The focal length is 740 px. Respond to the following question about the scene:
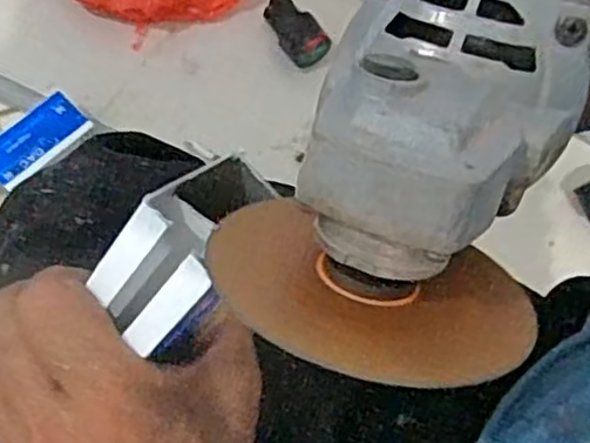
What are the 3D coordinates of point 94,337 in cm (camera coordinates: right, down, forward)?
(-6.8, 3.9, 24.0)

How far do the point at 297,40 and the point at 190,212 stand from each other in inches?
26.18

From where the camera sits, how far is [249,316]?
0.20 m

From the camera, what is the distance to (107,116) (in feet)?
2.79

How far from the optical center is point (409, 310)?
0.720 ft

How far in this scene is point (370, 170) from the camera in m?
0.19

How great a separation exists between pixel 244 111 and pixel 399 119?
687mm

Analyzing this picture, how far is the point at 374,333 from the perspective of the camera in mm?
206

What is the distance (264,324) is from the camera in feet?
0.65

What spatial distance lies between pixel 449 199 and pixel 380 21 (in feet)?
0.23

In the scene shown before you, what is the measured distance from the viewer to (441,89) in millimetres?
210

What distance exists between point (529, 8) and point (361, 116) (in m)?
0.06

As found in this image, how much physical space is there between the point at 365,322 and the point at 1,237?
0.22 m

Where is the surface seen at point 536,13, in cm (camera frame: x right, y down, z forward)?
(6.5, -5.5, 22.0)

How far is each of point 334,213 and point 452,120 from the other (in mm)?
37

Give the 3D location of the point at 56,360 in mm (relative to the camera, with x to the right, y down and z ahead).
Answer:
(-81, 47, 239)

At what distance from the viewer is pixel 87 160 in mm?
380

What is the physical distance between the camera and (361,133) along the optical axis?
7.85 inches
